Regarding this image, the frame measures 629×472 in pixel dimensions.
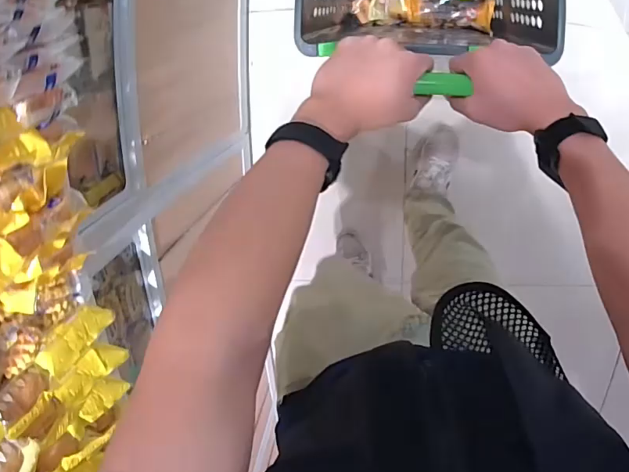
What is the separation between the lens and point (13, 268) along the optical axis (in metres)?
0.411

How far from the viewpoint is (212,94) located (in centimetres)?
98.4

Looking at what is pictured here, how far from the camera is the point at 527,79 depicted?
381 mm

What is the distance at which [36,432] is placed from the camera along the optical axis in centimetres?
44.9

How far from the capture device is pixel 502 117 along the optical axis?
1.324 ft

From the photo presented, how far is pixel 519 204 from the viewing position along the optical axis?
1084 mm

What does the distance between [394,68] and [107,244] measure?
480mm

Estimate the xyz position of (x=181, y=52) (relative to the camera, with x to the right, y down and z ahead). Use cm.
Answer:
(-26.2, -34.2, 84.3)

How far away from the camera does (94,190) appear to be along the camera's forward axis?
0.630 meters

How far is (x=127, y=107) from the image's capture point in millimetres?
679

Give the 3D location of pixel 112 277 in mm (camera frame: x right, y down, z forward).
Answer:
(-307, 58, 680)

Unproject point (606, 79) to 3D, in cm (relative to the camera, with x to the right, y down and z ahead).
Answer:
(76.8, -44.3, 108.1)

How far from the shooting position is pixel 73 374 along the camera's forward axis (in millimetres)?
519
